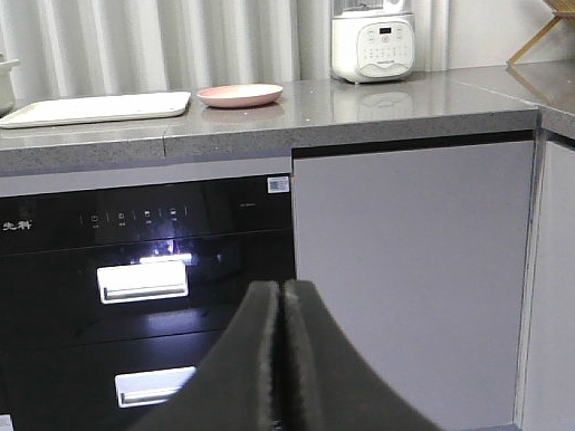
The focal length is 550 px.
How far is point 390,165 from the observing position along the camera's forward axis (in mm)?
1047

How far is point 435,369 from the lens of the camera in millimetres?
1232

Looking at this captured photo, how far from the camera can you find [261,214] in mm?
1066

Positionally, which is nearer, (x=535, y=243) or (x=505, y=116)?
(x=505, y=116)

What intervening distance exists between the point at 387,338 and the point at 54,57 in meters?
1.129

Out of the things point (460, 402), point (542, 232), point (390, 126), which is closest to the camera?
point (390, 126)

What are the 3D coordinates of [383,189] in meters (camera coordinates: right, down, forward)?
(0.184, -0.050, 1.064)

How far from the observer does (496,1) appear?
157.6cm

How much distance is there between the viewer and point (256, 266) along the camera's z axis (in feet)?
3.623

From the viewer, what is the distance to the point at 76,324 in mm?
1082

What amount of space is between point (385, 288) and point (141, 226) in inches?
19.78

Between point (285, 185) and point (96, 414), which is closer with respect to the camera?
point (285, 185)

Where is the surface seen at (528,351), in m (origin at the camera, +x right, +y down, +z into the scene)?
(0.510, 0.286, 1.204)

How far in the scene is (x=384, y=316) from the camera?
46.07 inches

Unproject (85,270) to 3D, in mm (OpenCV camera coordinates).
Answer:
(-376, 103, 1042)

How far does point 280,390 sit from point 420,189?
0.995 metres

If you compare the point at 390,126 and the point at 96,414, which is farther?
the point at 96,414

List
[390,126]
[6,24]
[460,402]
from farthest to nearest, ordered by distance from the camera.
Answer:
1. [6,24]
2. [460,402]
3. [390,126]

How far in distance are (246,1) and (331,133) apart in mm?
655

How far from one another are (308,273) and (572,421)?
556 mm

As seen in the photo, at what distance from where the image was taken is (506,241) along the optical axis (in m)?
1.130

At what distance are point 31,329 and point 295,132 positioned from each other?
630 millimetres

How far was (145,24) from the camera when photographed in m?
1.470
